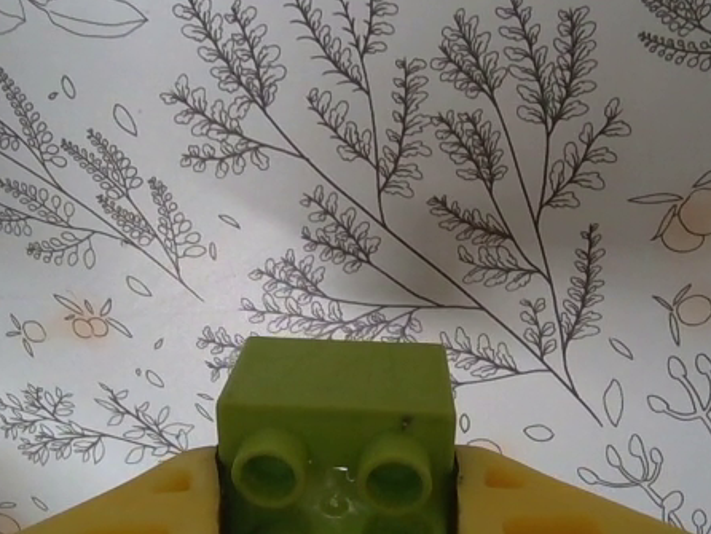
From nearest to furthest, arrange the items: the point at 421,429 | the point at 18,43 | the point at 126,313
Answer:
the point at 421,429
the point at 18,43
the point at 126,313

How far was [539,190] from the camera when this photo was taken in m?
0.121

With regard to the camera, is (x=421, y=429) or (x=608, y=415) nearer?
(x=421, y=429)

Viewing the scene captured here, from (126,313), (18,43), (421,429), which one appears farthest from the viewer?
(126,313)

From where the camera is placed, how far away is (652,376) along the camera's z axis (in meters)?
0.134

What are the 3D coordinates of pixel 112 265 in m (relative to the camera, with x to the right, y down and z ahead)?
(-0.054, 0.000, 0.136)

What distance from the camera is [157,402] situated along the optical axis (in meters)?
0.148

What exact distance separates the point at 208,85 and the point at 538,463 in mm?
109

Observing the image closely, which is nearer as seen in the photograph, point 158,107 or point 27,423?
point 158,107

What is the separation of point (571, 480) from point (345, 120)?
0.096 metres

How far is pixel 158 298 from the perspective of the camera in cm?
13.8

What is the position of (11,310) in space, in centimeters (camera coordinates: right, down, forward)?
(-8.1, 1.0, 14.3)

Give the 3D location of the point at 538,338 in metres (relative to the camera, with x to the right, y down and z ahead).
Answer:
(0.038, 0.015, 0.133)

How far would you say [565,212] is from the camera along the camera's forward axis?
0.123 meters

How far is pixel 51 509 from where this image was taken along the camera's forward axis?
165 mm

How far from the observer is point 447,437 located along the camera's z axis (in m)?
0.082

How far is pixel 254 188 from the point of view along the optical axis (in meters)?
0.127

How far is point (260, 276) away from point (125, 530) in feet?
0.228

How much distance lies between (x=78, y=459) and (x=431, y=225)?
10.8 cm

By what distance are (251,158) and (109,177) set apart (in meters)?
0.031

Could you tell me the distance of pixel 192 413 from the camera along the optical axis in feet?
0.487
